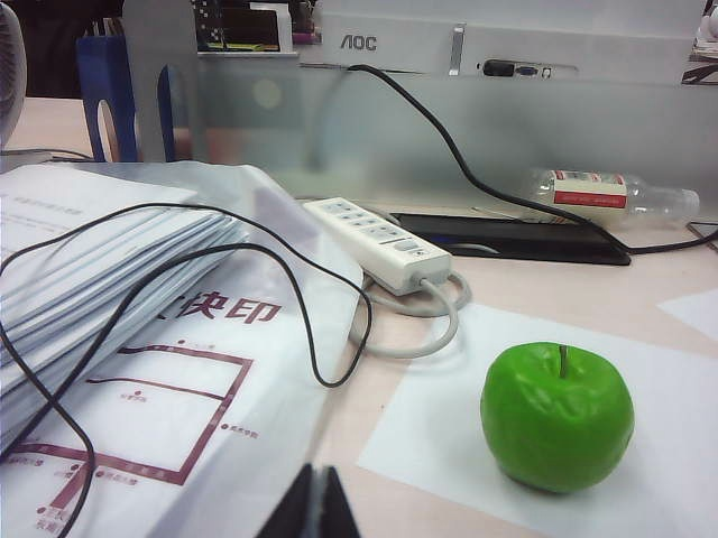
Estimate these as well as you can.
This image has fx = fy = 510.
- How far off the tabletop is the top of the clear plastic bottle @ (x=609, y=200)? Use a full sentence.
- Measured up from the tabletop, the highest point of the clear plastic bottle @ (x=609, y=200) is at 0.060 metres.
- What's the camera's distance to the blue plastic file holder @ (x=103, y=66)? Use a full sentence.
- The blue plastic file holder @ (x=103, y=66) sits 0.525 metres from the camera.
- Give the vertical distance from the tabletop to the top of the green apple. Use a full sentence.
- Measured up from the tabletop, the highest point of the green apple is at 0.069 metres.
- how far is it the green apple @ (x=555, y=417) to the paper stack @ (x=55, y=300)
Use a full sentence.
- The segment joining the green apple @ (x=555, y=417) and the paper stack @ (x=55, y=300) has a length of 0.284 metres.
